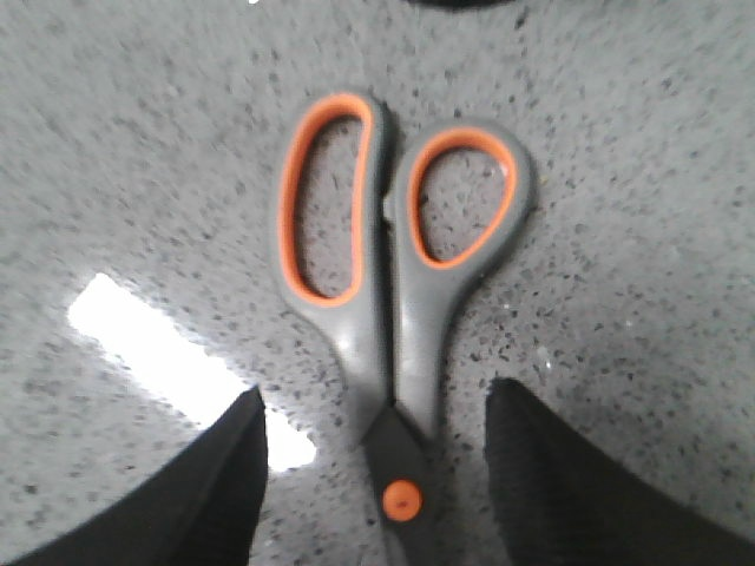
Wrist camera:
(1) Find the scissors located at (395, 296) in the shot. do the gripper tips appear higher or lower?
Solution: lower
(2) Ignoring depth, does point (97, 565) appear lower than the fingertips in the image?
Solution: yes
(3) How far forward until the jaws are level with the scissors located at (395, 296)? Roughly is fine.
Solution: ~5 cm
